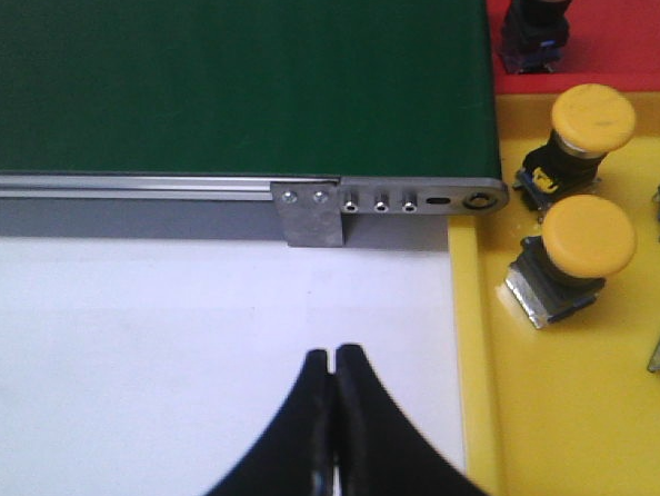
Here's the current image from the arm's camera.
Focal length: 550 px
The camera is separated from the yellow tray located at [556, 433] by 10.8 inches.
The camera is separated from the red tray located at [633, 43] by 14.7 inches.
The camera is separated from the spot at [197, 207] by 13.5 inches.
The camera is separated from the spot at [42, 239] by 13.4 inches.
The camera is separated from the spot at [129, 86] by 11.6 inches.
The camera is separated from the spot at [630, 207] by 12.7 inches.
